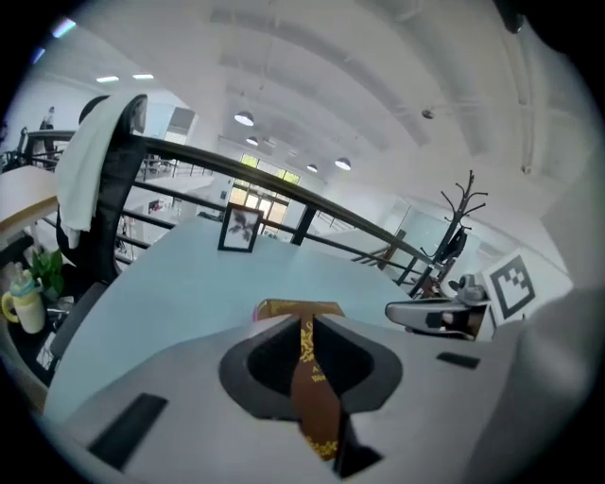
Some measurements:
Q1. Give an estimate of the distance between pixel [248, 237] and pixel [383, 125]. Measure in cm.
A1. 435.7 centimeters

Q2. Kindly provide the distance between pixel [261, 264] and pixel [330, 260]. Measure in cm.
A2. 40.5 centimeters

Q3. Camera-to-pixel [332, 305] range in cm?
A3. 26.6 centimeters

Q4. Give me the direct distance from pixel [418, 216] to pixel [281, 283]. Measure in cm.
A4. 534.3 centimeters

